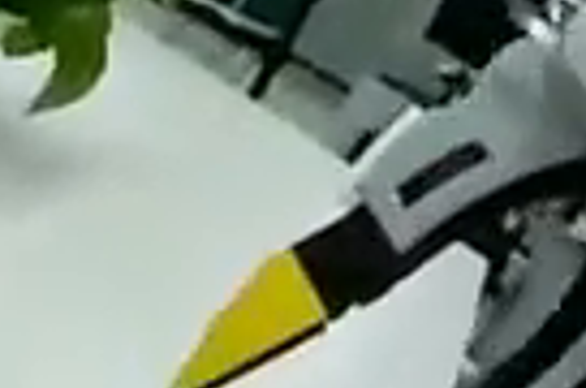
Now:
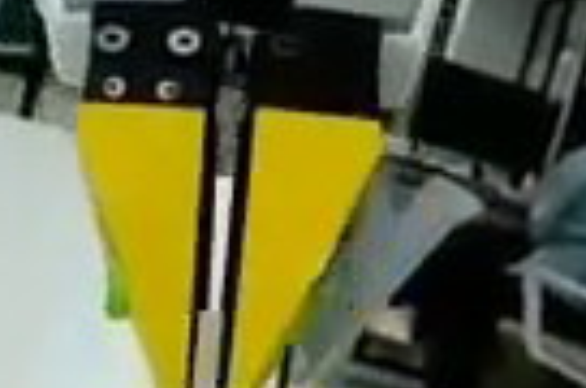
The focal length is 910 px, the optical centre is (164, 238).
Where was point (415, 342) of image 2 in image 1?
out of view
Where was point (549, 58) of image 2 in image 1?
out of view
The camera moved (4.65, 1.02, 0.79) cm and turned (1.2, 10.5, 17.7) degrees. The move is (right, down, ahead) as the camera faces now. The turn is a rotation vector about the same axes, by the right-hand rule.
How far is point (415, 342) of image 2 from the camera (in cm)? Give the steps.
Match in image 1: out of view, so can't triangulate
Depth ≈ 304.8 cm
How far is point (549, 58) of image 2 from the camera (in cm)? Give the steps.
Match in image 1: out of view, so can't triangulate
Depth ≈ 492.4 cm
